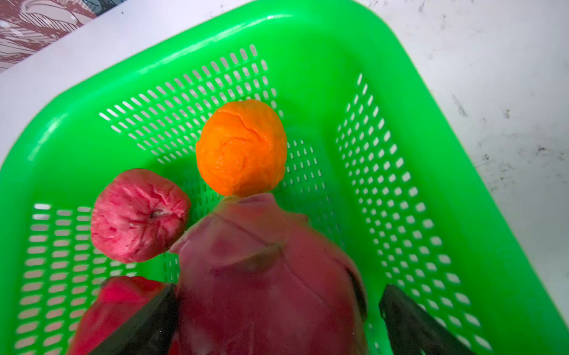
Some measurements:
(1) How much more distant than pixel column 480, row 269 is the bumpy red ball at pixel column 138, row 216?
Solution: 0.071 metres
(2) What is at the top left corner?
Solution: It is a patterned reddish-brown and white material, probably cloth.
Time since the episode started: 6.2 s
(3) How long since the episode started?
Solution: 6.2 seconds
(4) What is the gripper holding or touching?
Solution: Its dark fingers are on either side of a large dark red fruit that looks like a dragon fruit, though a firm grip isn't clear.
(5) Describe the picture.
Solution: A bright green perforated basket on a whitish surface holds an orange fruit, a wrinkled pinkish-red round item, another red item and a large dragon fruit, with dark gripper fingers at the bottom edge.
